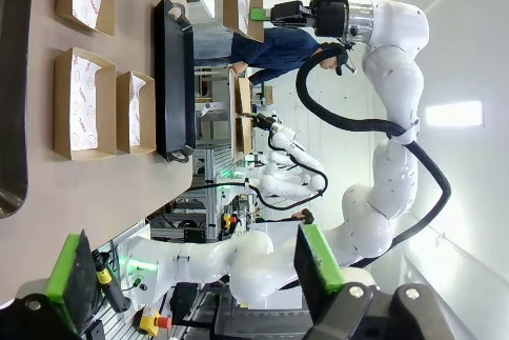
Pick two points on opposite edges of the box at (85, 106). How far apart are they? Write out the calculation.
True size: about 15.8 cm
Edges: (85, 51), (85, 160)
Size in pixels = 160 - 51 = 109 px
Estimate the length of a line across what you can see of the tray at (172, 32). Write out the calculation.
True size: about 40.2 cm
Edges: (172, 3), (176, 160)
Size in pixels = sqrt((176 - 172)^2 + (160 - 3)^2) = 157 px
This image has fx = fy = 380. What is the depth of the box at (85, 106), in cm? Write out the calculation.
Distance from the camera = focal length * true size / size in pixels = 380 * 15.8 / 109 = 55.1 cm
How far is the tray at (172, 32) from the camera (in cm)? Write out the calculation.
Distance from the camera = focal length * true size / size in pixels = 380 * 40.2 / 157 = 97.3 cm
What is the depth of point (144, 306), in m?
1.051
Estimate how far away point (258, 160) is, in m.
3.129
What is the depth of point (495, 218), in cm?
194.6
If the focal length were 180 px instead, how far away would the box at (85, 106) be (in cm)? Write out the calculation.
Distance from the camera = focal length * true size / size in pixels = 180 * 15.8 / 109 = 26.1 cm
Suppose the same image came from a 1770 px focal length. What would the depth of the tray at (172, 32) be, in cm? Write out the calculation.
Distance from the camera = focal length * true size / size in pixels = 1770 * 40.2 / 157 = 453.2 cm
